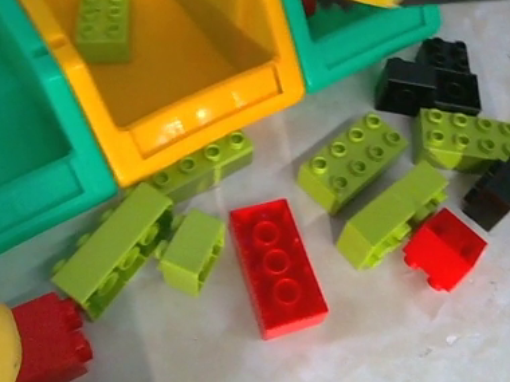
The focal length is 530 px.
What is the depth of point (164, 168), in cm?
28.8
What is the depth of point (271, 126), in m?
0.338
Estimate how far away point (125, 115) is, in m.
0.323
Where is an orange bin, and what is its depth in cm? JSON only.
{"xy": [214, 67], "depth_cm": 35.6}
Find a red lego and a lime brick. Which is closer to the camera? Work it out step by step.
Red lego: at (286, 295), depth ≈ 25.7 cm
Lime brick: at (363, 150), depth ≈ 31.2 cm
Comparison: 25.7 < 31.2
Closer to the camera: red lego
